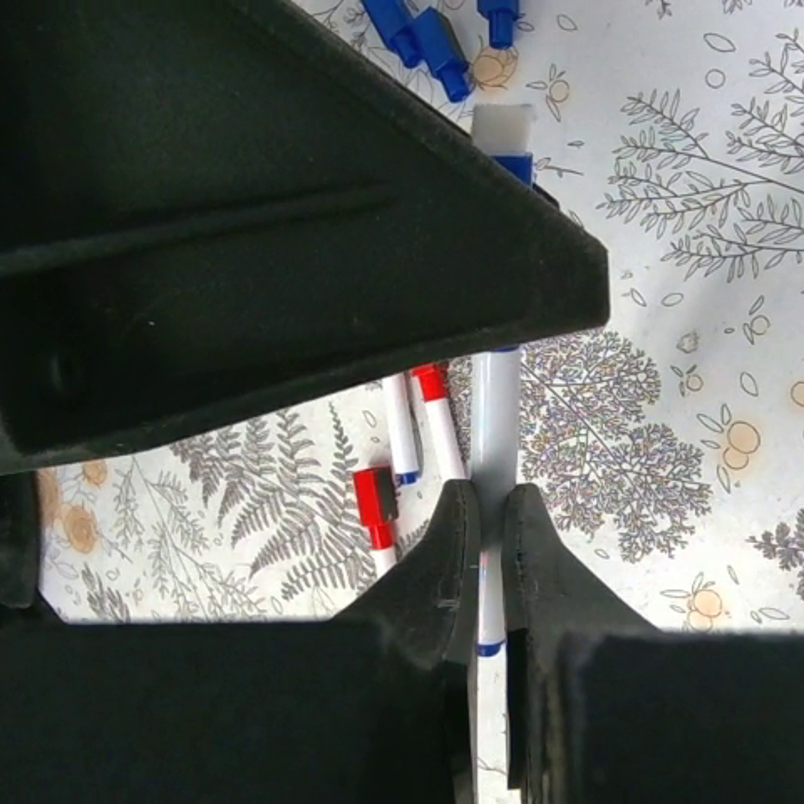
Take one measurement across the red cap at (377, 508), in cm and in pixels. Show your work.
True size ≈ 3.4 cm
Edge pixels: (370, 467), (385, 546)
Apparent size = √((385 - 370)² + (546 - 467)²) = 80 px
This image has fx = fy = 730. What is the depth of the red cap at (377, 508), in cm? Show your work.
Depth = focal length × true size / apparent size = 730 × 3.4 / 80 = 31.0 cm
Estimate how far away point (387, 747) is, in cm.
3.9
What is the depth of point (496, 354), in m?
0.130
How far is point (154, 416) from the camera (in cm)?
8.9
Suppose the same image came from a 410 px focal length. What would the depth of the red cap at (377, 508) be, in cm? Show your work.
Depth = focal length × true size / apparent size = 410 × 3.4 / 80 = 17.4 cm
